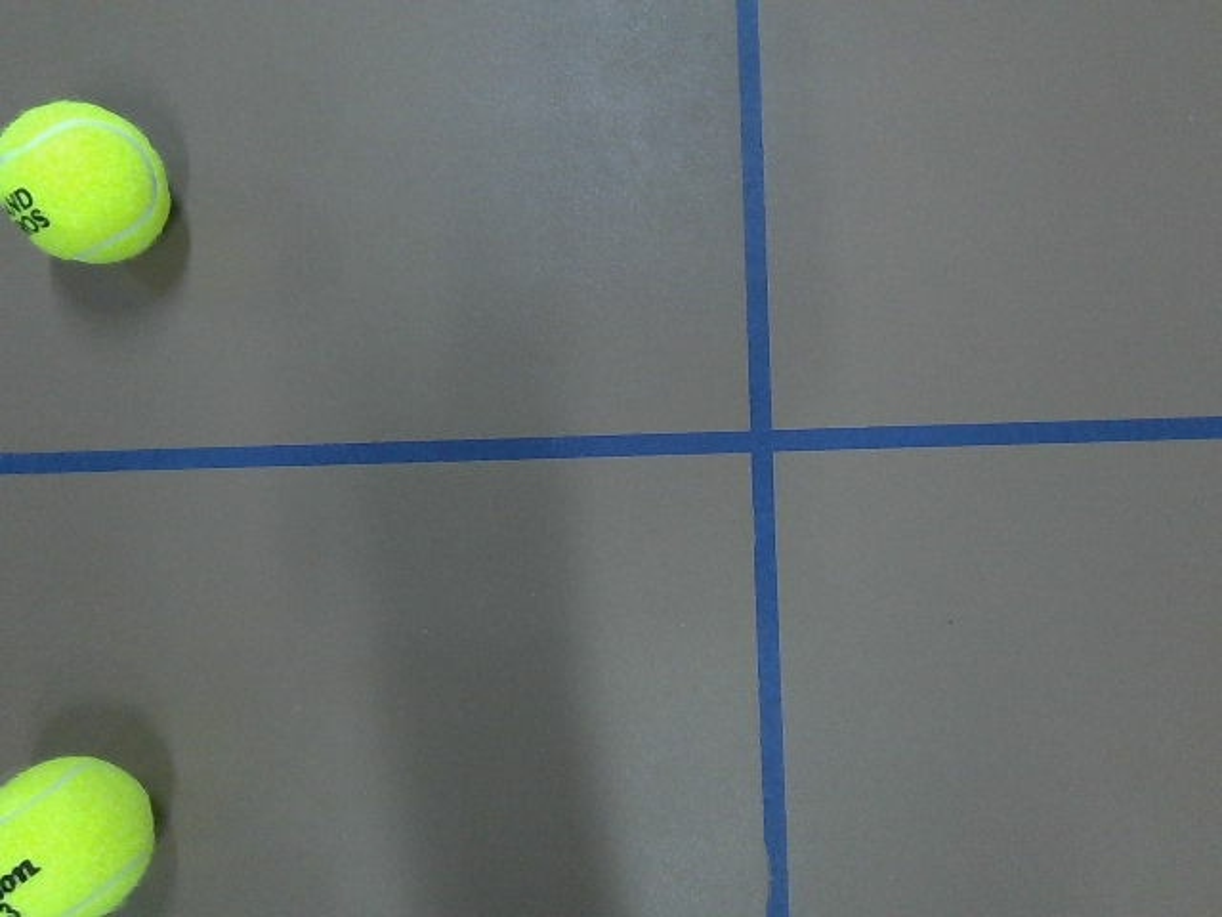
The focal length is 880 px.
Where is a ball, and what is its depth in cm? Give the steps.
Position in the image: (83, 176)
Edges: (84, 102), (84, 260)
Span in pixels = 260 - 102 = 158 px
Real span: about 6.6 cm
Depth = focal length * real span / span in pixels = 880 * 6.6 / 158 = 36.8 cm
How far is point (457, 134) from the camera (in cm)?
41.9
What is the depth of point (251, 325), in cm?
41.8
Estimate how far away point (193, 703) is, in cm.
40.9
